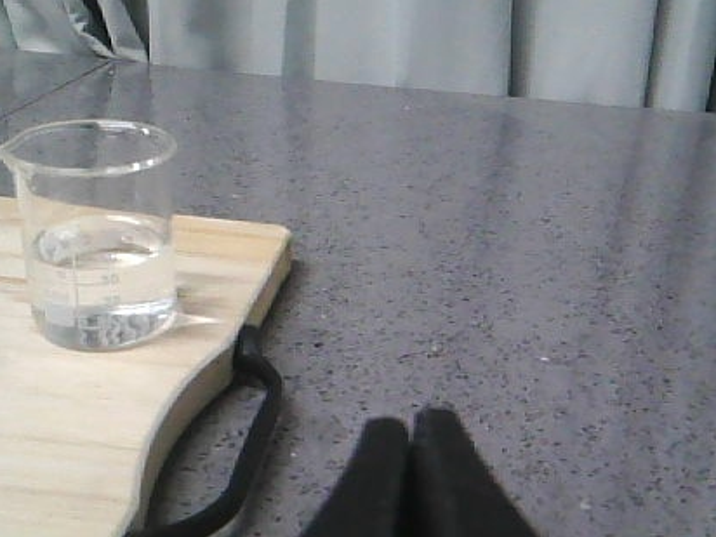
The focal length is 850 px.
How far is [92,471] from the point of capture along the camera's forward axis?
0.732 feet

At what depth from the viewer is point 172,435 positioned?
25.4 cm

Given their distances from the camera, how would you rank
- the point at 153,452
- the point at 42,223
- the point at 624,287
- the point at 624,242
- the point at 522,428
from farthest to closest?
the point at 624,242, the point at 624,287, the point at 522,428, the point at 42,223, the point at 153,452

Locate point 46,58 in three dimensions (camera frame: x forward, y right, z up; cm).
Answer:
(70.0, -24.8, 16.8)

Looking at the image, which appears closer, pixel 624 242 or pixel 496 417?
pixel 496 417

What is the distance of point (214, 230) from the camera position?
0.364 metres

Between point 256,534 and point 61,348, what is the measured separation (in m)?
0.091

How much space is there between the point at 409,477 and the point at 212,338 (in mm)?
194

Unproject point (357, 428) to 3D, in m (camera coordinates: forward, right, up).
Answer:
(0.275, 0.000, -0.051)

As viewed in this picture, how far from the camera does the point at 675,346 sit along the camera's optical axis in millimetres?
329

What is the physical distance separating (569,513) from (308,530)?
0.175 meters

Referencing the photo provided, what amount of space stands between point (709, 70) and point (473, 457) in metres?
0.658

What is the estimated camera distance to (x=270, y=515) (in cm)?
23.8

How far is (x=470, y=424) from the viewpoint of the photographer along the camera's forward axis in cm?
27.9

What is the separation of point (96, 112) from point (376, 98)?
204 mm

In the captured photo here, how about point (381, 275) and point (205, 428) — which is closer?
point (205, 428)

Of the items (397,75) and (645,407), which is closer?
(645,407)

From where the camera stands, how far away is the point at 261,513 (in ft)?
0.782

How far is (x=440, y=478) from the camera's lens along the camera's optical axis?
9.5cm

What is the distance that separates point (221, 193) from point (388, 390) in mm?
199

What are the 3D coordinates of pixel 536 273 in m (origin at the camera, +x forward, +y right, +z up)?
(0.384, 0.081, -0.002)

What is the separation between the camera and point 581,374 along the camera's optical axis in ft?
1.011

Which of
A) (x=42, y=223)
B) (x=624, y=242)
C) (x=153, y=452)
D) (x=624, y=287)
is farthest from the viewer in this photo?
(x=624, y=242)
